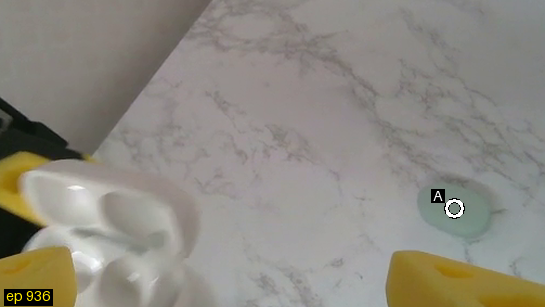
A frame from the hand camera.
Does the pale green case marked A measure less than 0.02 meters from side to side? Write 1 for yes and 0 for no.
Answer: 0
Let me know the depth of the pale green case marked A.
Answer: 0.393 meters.
